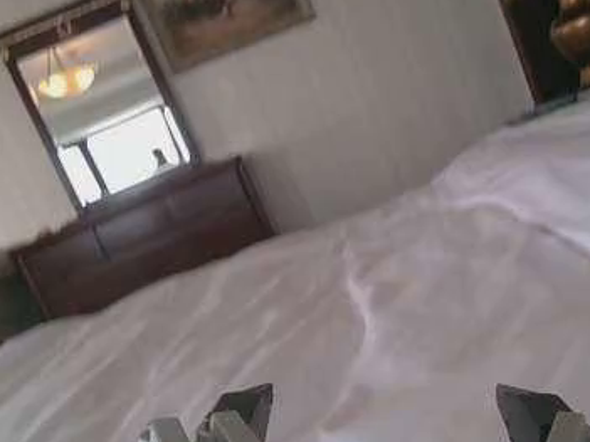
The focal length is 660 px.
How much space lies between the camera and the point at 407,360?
54.7 cm

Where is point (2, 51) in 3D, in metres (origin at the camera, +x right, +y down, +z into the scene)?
(-1.434, -0.834, 3.425)

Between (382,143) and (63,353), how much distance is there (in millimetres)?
2560

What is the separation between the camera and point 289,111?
3.538 meters

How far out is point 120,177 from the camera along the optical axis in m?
3.536

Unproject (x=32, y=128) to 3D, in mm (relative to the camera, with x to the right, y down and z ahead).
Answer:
(-1332, -469, 3524)

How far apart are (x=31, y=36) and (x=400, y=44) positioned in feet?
6.130

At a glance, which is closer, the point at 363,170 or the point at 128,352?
the point at 128,352

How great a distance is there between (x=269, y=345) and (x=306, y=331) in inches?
1.73

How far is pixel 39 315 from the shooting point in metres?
3.428

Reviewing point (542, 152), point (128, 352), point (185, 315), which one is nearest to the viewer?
point (542, 152)

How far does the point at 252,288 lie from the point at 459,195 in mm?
401

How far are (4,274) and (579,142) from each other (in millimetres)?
2784

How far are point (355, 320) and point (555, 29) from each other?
1956mm

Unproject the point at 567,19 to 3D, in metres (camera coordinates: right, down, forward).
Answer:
(0.953, -0.706, 2.253)

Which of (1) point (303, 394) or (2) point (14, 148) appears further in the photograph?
(2) point (14, 148)

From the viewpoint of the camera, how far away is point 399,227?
118.9 cm

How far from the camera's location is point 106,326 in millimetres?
1333

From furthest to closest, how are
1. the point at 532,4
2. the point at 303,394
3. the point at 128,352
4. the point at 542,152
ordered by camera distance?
the point at 532,4
the point at 128,352
the point at 542,152
the point at 303,394

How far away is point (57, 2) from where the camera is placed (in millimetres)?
3471

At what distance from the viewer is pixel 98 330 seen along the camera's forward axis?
1.330 m

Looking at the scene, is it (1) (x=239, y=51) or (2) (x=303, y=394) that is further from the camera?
(1) (x=239, y=51)

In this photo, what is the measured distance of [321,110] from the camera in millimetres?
3538
